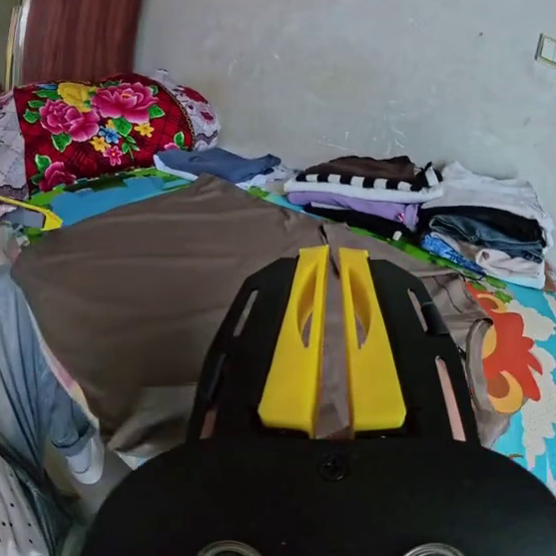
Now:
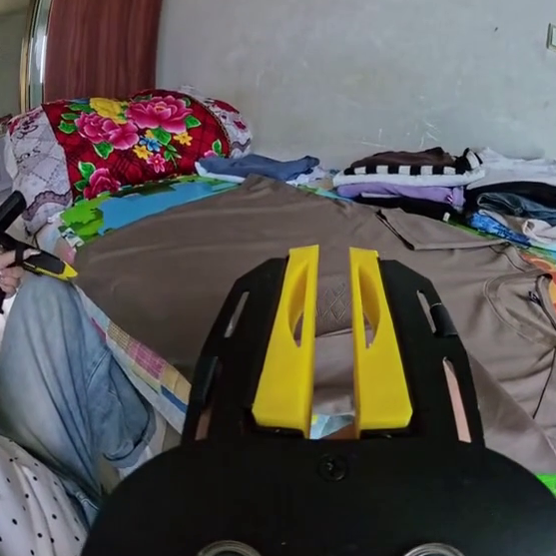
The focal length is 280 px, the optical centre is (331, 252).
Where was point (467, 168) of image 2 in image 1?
[424, 185]
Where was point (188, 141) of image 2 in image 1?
[149, 132]
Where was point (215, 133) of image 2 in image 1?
[178, 124]
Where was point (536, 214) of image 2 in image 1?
[493, 243]
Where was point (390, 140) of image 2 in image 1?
[356, 144]
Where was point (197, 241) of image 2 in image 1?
[123, 251]
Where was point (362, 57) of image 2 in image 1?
[335, 54]
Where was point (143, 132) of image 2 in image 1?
[104, 122]
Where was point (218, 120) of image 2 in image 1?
[183, 110]
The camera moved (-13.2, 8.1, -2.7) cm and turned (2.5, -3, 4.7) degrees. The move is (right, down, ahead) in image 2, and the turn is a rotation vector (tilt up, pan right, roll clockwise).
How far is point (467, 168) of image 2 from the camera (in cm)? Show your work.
Match in image 1: (424, 185)
Lens distortion: too large to triangulate
Estimated depth ≈ 81.3 cm
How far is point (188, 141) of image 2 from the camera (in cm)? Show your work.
Match in image 1: (149, 132)
Lens distortion: too large to triangulate
Estimated depth ≈ 103.5 cm
